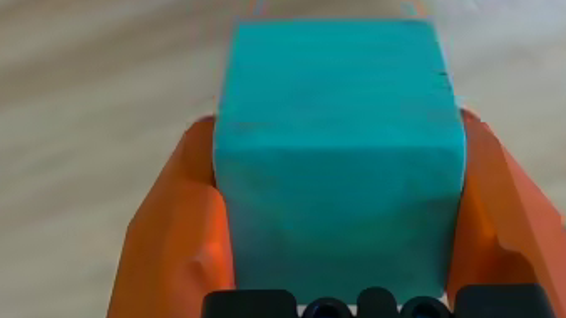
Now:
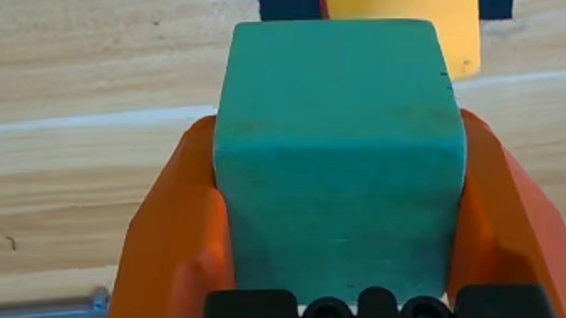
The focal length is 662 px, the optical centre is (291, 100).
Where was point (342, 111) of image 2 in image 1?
moved
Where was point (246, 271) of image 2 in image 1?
moved
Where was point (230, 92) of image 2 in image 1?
moved
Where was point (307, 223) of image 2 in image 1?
moved
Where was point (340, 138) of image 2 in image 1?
moved
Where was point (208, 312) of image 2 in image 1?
on the gripper
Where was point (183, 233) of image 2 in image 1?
on the gripper
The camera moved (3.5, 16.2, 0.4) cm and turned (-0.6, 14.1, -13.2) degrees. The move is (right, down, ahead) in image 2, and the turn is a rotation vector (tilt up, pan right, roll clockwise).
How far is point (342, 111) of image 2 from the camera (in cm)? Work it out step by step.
Same point in image 1: it moved, so can't triangulate
Estimated depth ≈ 11.2 cm
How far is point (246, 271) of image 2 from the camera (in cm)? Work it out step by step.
Same point in image 1: it moved, so can't triangulate
Estimated depth ≈ 12.3 cm
